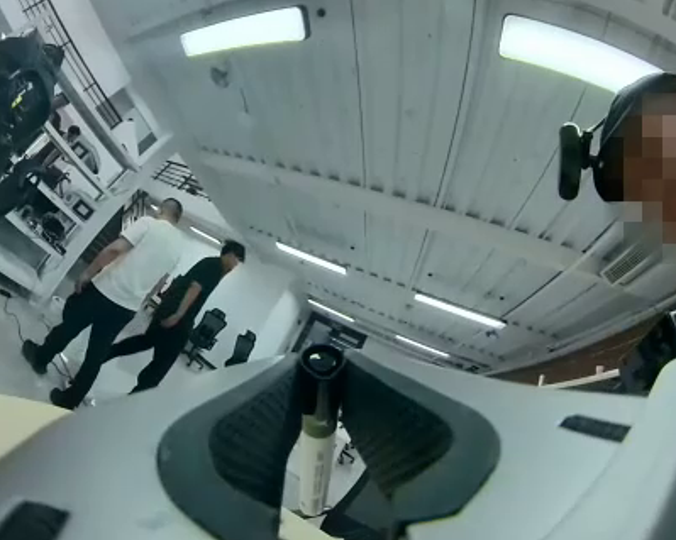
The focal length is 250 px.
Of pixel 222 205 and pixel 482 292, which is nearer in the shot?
pixel 482 292

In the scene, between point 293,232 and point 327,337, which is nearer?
point 293,232

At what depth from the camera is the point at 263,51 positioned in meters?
1.485

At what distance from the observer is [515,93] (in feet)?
3.715

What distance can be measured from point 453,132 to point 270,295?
4667 mm

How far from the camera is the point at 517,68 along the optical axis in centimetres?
100.1

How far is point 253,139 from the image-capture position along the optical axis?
251.3 cm

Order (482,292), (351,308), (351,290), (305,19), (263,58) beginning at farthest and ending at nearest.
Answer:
(351,308) > (351,290) > (482,292) > (263,58) > (305,19)

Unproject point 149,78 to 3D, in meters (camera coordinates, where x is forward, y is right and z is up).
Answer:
(2.015, -2.219, 2.201)

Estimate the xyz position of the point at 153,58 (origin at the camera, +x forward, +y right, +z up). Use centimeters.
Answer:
(181.3, -205.8, 231.0)

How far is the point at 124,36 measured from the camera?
4.816ft

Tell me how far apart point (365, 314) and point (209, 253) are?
4018 mm

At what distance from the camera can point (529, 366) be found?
397.7 cm

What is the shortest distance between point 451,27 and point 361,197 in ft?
5.470

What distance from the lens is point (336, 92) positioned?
1.635m

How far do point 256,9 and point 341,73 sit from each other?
2.598ft

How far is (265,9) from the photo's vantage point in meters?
1.153
